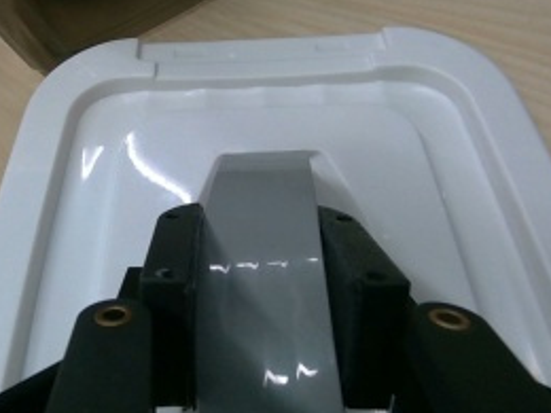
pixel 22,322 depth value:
0.103 metres
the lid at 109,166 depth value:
0.154 metres
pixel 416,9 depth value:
0.211 metres
